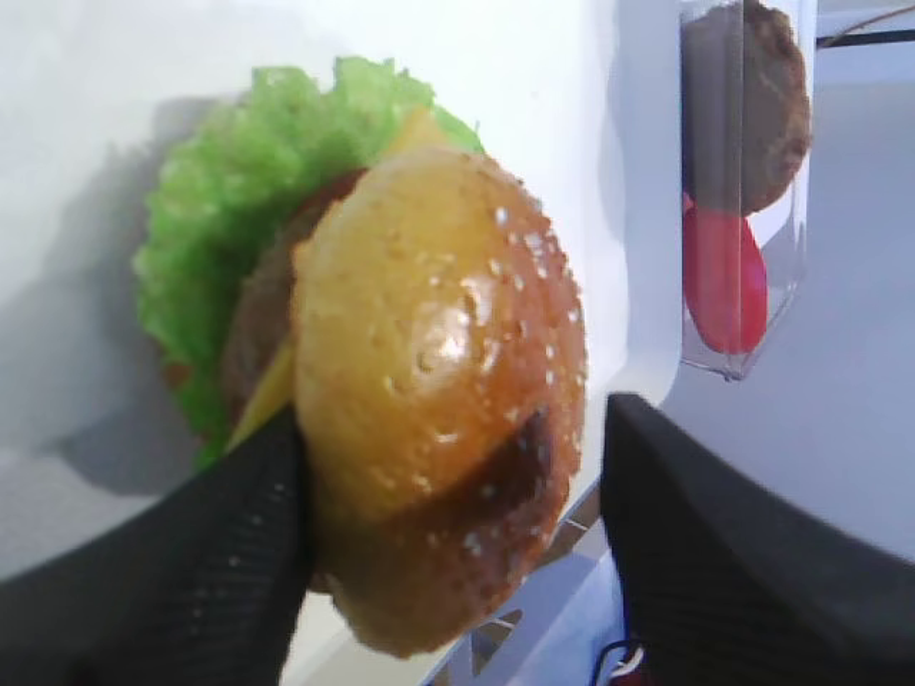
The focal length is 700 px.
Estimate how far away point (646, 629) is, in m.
0.10
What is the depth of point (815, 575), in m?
0.07
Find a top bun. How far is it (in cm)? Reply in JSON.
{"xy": [439, 335], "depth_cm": 10.2}
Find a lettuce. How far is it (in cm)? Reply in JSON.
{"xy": [262, 153], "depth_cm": 14.1}
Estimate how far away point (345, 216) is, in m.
0.11
